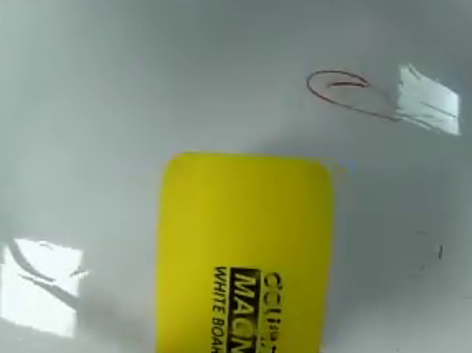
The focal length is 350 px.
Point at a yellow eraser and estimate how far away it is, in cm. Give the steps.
Location: (245, 220)
Edge pixels: (157, 316), (320, 325)
Size in the image = sqrt((320 - 157)**2 + (325 - 316)**2) = 163 px
Physical size ~ 4.3 cm
Depth = focal length * physical size / size in the image = 350 * 4.3 / 163 = 9.2 cm
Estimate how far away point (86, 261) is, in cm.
17.0
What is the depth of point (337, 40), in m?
0.182
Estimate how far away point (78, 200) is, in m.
0.170
